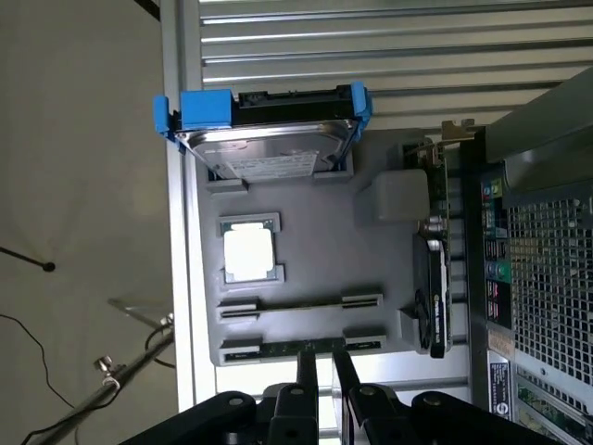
By how much does the camera's distance to the CPU seen at (248, 255) exceed its distance to the card seen at (431, 296)? -> 2.3 in
By how much does the camera's distance to the grey tray seen at (315, 233) exceed its distance to the hard drive seen at (269, 148)? -> 4.6 in
By how much does the camera's distance to the spot at (69, 16) exceed its distance to the spot at (470, 333)? -> 36.3 in
How far does the spot at (292, 141) lie from the point of view of this shot? -> 8.3 in
Going by depth from the camera, is the spot at (561, 376) the nearer one relative to the spot at (246, 367)? Write 1 for yes and 0 for no. -> 1
What's the camera's distance to the spot at (376, 412)? -> 3.8 in
